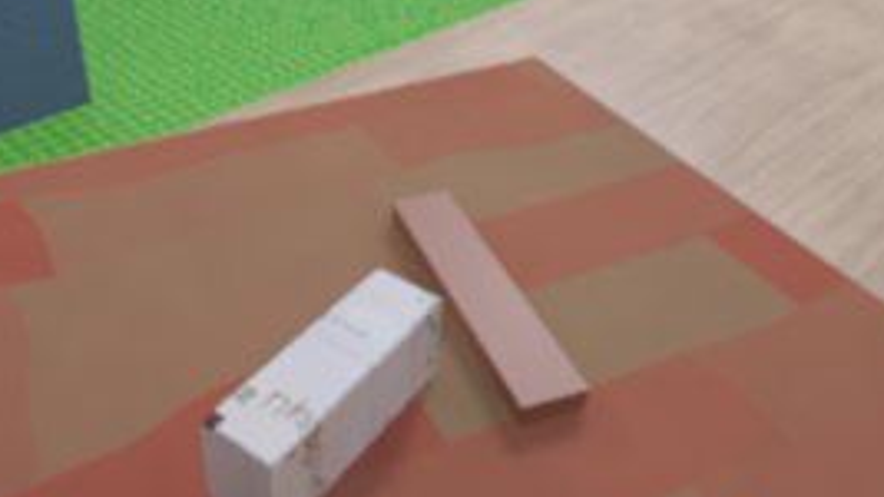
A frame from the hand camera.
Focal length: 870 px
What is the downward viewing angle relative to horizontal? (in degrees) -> 39 deg
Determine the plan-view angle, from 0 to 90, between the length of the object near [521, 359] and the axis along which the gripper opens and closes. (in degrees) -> 69 deg
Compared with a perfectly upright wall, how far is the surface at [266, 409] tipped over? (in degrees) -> 90 deg
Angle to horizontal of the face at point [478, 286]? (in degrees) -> 0 deg
